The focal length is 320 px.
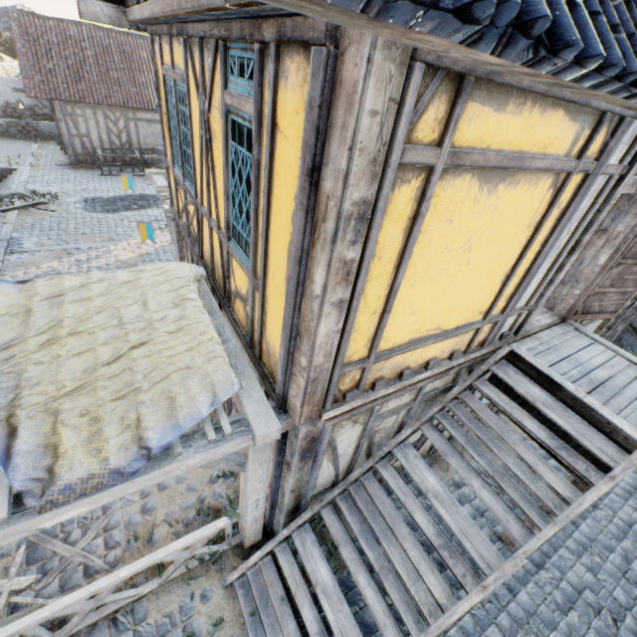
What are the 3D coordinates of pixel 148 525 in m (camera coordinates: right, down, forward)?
(-2.54, 3.10, 4.77)

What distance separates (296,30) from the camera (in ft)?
5.54

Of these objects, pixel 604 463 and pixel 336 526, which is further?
pixel 336 526

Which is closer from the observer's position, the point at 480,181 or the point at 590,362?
the point at 480,181

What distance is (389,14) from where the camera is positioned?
33.6 inches

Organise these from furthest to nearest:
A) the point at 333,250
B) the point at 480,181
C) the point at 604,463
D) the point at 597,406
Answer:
the point at 597,406 > the point at 604,463 > the point at 480,181 > the point at 333,250

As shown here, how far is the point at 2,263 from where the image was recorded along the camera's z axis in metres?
9.23

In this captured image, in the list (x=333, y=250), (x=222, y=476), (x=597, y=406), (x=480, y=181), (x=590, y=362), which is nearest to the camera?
(x=333, y=250)

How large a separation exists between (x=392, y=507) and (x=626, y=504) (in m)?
5.62

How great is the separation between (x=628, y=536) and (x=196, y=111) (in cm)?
967

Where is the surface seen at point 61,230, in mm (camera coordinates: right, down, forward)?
(-9151, -3133, 11328)

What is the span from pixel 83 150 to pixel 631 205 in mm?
21983

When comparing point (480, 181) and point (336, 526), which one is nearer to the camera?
point (480, 181)

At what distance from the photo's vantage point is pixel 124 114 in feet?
54.8

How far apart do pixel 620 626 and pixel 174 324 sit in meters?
7.61

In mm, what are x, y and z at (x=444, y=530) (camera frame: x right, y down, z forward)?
(2114, 3551, 5348)

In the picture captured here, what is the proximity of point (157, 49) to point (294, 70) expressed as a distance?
15.3 feet

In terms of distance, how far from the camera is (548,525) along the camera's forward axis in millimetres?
3420

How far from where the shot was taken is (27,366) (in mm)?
2992

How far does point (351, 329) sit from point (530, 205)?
1986mm

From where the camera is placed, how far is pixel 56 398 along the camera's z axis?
9.14 feet

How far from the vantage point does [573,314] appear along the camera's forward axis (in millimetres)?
5273

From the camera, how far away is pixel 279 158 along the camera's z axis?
7.33ft
